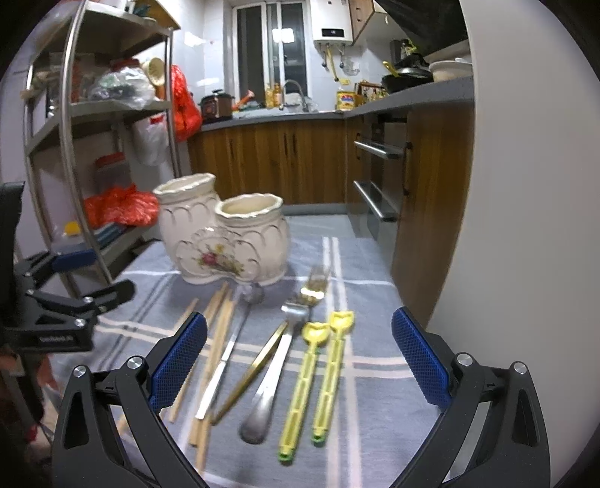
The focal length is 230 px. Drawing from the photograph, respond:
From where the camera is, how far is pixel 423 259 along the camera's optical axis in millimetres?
507

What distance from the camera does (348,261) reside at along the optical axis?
32.2 cm

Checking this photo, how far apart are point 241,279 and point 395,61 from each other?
79.68 inches

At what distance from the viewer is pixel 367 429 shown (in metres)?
0.125

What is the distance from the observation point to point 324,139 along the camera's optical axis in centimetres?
150.4

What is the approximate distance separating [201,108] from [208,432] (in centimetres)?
196.6

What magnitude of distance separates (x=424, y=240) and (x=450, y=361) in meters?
0.498

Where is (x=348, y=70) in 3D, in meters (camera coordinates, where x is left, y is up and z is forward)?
(-0.434, 1.617, 1.618)

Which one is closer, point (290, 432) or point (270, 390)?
point (290, 432)

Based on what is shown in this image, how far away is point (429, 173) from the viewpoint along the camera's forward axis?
0.442 metres

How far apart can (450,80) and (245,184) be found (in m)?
1.598

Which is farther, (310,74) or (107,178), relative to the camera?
(310,74)

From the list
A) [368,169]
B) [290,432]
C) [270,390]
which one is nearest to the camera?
[290,432]

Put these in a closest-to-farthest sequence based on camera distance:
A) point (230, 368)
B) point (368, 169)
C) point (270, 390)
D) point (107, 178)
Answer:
point (270, 390) → point (230, 368) → point (107, 178) → point (368, 169)

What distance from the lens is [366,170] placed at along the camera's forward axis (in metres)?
1.038

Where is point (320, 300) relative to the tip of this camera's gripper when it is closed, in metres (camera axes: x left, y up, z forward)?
(-0.020, -0.022, 0.128)

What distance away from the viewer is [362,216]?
1.207m

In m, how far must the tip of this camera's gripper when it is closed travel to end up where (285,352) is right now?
0.090

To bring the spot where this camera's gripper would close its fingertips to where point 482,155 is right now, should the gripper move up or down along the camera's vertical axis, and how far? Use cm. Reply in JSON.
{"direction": "up", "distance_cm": 12.2}

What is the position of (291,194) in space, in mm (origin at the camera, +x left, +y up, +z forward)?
(72, 405, 1720)

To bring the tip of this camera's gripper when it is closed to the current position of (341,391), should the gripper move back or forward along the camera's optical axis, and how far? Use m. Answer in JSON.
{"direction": "forward", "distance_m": 0.030}

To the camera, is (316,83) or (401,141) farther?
(316,83)

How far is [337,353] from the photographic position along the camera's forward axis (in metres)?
0.187

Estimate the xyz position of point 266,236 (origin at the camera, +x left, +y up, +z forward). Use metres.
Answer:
(0.038, 0.013, 0.252)

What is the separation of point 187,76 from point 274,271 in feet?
6.409

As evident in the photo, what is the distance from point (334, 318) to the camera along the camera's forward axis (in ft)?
0.757

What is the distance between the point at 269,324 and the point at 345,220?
1.533 metres
